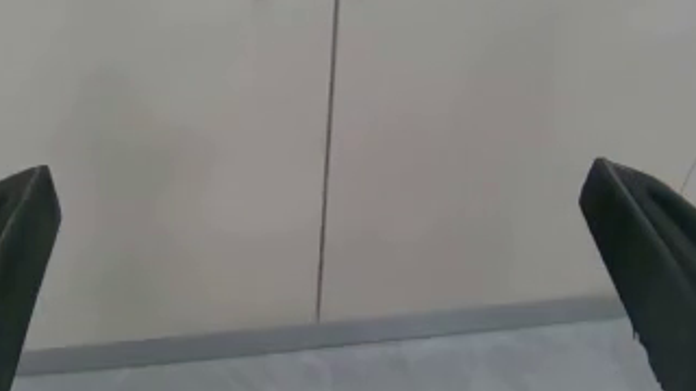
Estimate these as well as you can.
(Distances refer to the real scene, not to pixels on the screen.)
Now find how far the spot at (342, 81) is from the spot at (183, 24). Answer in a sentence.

It's about 14.8 centimetres.

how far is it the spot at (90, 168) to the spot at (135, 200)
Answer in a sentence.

It comes to 5.4 centimetres.

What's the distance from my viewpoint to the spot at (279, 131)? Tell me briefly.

Estimated at 64.4 centimetres.

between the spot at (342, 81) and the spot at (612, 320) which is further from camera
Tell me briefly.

The spot at (612, 320).

